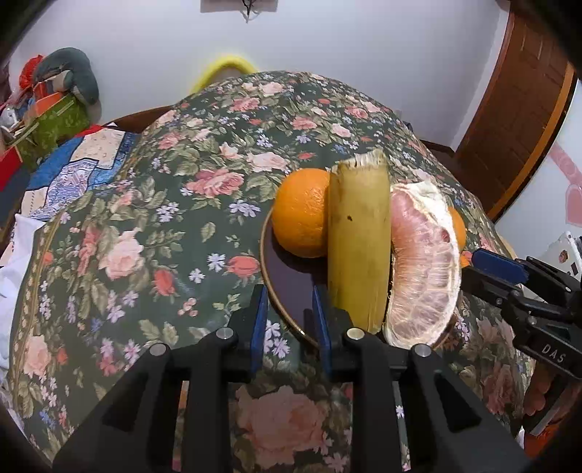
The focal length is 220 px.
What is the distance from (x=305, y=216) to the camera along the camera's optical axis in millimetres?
141

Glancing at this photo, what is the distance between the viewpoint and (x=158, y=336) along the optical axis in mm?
118

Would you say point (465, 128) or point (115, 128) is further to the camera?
point (465, 128)

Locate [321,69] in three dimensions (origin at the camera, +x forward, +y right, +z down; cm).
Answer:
(111.4, 18.7, -103.6)

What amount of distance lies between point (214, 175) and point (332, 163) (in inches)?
6.19

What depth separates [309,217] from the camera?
14.0cm

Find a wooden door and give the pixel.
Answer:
(516, 109)

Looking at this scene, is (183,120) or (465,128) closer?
(183,120)

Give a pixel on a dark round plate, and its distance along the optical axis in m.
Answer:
(287, 280), 0.160 m

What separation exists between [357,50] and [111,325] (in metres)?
1.62

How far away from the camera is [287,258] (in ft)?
0.57

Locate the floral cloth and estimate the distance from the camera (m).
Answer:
[164, 218], 0.177 m

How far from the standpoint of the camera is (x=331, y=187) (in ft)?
0.40

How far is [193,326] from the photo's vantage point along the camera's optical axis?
130 millimetres

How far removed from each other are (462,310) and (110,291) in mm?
306

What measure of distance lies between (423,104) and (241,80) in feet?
5.58

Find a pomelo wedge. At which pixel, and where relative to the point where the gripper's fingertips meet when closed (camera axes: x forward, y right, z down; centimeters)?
[422, 266], offset (-0.8, 8.2, -1.5)

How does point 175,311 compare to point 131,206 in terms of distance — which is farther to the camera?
point 131,206

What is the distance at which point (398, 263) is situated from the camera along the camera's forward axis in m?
0.13

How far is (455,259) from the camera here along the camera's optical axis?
0.382ft

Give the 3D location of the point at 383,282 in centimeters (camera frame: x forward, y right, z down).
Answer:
(11.8, 5.2, 2.7)
